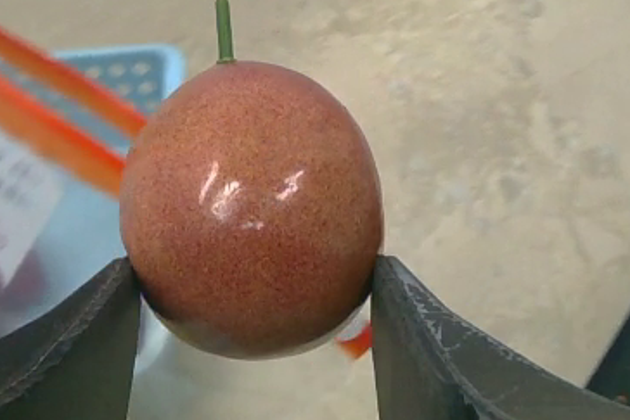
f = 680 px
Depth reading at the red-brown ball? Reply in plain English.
Seen from the camera, the red-brown ball lies at a depth of 123 millimeters.
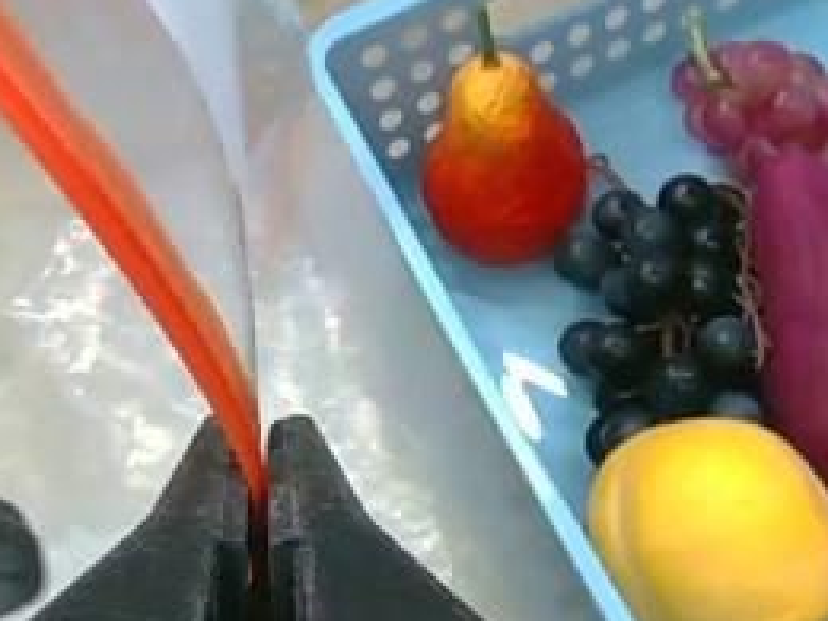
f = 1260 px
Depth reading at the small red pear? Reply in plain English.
Seen from the camera, the small red pear lies at a depth of 399 millimeters.
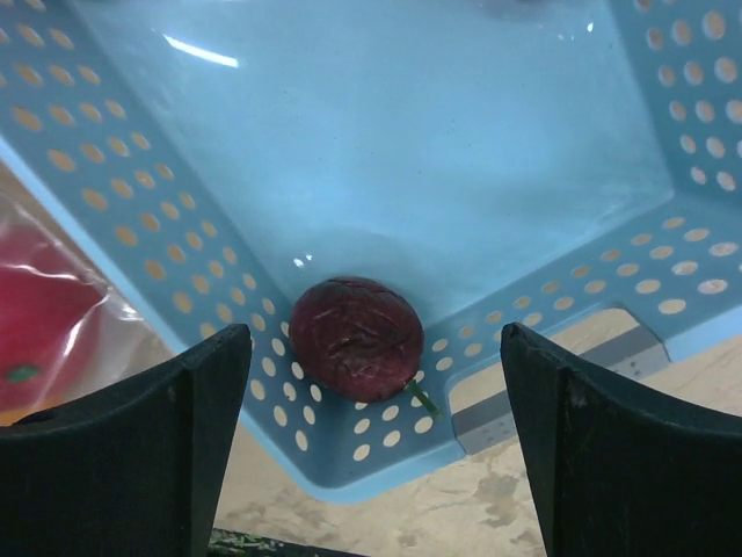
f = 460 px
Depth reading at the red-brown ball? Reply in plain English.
Seen from the camera, the red-brown ball lies at a depth of 183 millimeters.
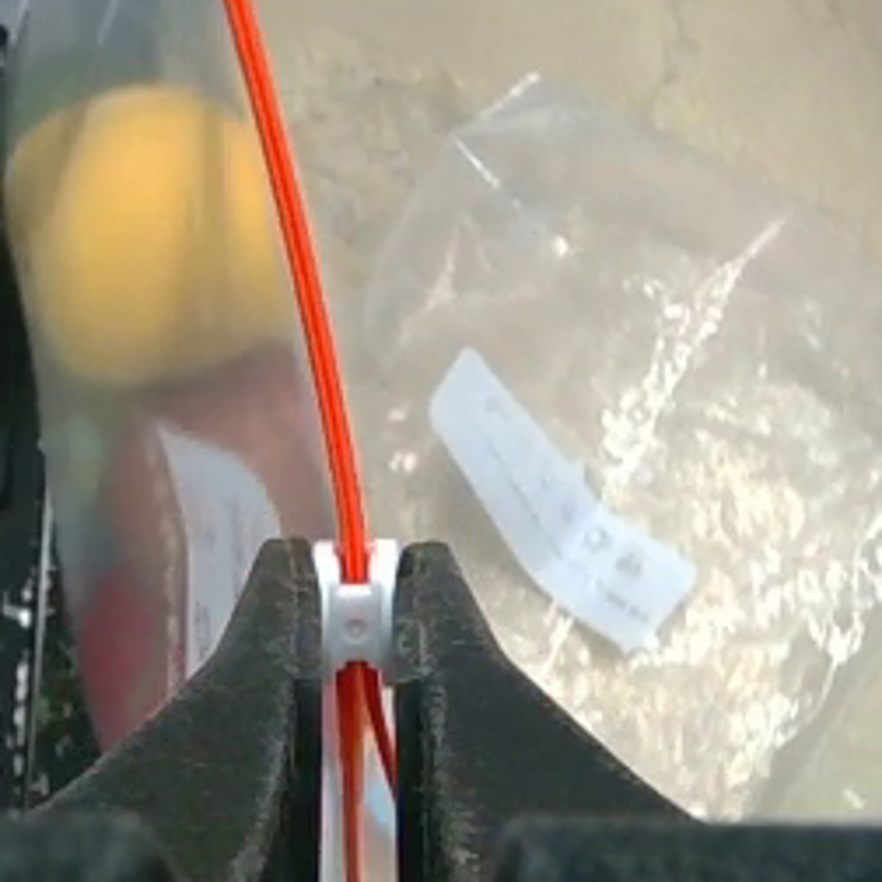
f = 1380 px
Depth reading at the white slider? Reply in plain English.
Seen from the camera, the white slider lies at a depth of 124 millimeters.
